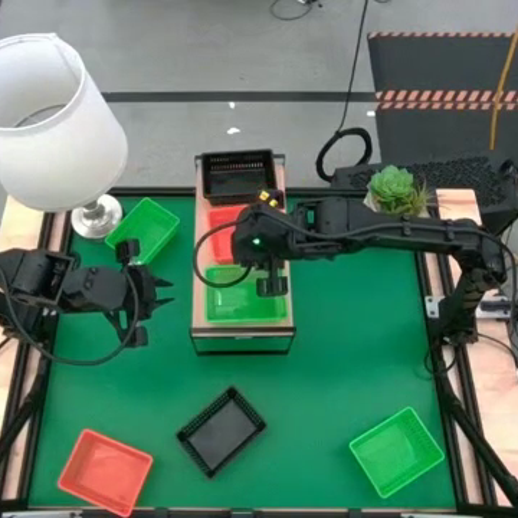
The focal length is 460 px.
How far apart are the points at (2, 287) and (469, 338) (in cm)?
85.5
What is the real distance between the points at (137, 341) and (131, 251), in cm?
14.9
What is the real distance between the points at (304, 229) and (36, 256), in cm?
38.5
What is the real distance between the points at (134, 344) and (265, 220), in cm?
30.1
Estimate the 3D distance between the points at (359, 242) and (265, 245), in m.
0.130
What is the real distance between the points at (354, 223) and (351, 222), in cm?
0.4
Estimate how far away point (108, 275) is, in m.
0.644
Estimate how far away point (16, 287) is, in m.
0.639
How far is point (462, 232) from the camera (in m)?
0.633
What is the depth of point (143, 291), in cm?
70.4
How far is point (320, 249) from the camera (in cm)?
62.7
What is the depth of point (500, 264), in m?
0.673
